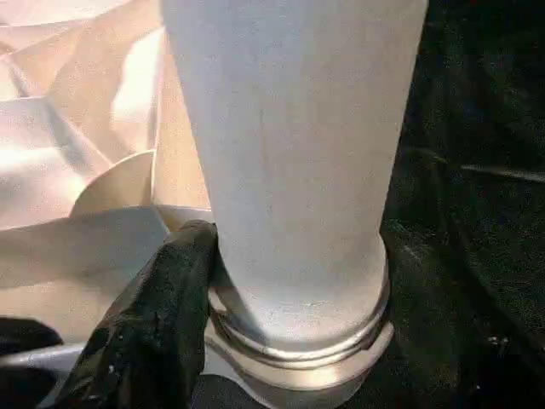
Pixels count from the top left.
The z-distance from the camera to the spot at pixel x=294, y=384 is 8.1 centimetres.
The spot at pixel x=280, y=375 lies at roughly 8.2 centimetres from the camera.
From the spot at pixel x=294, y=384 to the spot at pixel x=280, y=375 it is 0.4 centimetres.
